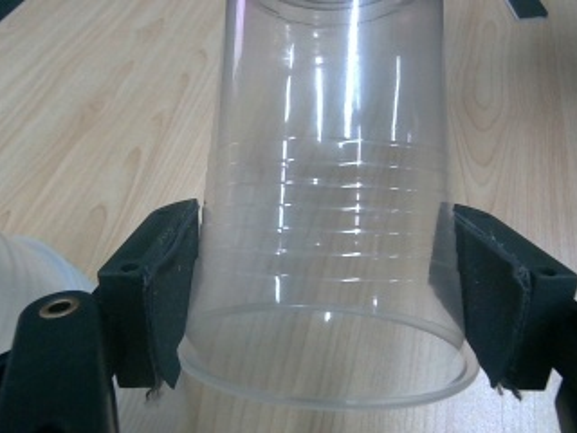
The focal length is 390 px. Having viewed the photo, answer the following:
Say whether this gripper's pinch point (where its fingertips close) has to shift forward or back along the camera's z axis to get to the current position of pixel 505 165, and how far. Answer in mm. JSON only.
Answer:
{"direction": "forward", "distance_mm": 118}

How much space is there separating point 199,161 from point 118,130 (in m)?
0.08

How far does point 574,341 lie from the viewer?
0.07m

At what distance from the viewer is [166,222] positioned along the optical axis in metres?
0.09

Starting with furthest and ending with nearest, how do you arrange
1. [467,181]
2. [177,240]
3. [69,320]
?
[467,181] → [177,240] → [69,320]

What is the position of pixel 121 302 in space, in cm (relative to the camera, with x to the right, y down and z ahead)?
(-3.0, 1.5, 6.9)

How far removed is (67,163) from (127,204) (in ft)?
0.22

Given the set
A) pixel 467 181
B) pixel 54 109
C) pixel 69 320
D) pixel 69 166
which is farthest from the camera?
pixel 54 109

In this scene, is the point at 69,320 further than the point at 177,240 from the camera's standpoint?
No

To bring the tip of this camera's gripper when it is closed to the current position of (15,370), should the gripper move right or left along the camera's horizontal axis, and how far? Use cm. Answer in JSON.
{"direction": "left", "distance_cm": 4.6}

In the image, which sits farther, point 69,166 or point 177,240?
point 69,166

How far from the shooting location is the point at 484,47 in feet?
0.97

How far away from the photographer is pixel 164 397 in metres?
0.17

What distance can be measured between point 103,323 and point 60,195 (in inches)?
8.89

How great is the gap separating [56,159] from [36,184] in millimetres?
24

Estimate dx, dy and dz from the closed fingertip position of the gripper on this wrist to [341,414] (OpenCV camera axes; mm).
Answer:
(14, 77, 52)

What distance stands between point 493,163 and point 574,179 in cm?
4.2

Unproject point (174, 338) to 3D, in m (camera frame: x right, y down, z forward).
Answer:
(-0.024, 0.026, 0.082)

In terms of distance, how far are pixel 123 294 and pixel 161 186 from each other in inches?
7.51

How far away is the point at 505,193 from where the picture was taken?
220mm

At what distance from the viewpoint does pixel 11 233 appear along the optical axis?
0.788 ft

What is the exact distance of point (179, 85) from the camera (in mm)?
307

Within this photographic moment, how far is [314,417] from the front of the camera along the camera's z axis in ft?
0.54

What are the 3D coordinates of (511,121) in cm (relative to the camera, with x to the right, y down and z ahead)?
(14.1, -6.0, 25.0)

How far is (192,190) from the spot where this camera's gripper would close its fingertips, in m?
0.15

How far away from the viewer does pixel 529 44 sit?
0.957 ft

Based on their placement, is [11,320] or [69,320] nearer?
[69,320]
